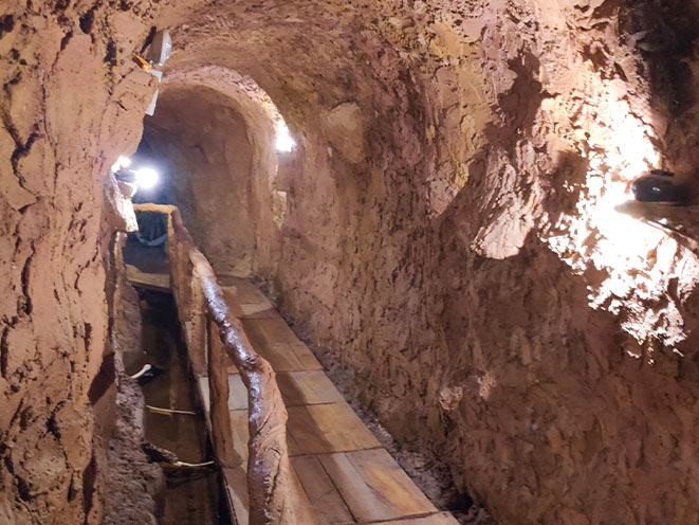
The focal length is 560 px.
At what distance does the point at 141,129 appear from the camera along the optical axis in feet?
8.63

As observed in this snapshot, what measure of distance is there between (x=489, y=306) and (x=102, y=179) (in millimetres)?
2042

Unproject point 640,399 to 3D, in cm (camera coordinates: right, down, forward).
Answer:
(117, 55, 224)

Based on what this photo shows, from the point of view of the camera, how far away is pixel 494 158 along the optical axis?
294 cm

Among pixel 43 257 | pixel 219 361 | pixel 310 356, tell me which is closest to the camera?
pixel 43 257

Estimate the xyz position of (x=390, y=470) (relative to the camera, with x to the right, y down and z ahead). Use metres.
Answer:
(0.26, 1.33, 3.58)

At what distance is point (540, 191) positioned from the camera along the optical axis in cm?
272

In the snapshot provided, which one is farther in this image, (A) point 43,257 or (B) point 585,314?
(B) point 585,314

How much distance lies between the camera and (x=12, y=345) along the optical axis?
1.64m

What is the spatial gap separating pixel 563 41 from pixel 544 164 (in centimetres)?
59

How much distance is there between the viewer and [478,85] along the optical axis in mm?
2882

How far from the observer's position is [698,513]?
6.57 feet

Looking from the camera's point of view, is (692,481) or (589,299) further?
(589,299)

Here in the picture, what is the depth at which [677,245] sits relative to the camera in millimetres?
2004

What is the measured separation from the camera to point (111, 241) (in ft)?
14.4

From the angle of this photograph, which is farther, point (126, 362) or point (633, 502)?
point (126, 362)

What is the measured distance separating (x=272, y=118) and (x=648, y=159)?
4.38 m

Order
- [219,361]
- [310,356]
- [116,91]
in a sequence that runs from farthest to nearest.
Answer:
[310,356] → [219,361] → [116,91]

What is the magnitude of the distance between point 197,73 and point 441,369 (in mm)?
3561

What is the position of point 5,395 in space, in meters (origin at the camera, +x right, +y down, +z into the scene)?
(-0.99, 0.38, 1.63)

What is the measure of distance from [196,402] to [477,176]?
10.7 feet

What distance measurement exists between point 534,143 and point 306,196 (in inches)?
126

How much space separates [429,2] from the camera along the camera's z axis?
2.68 metres
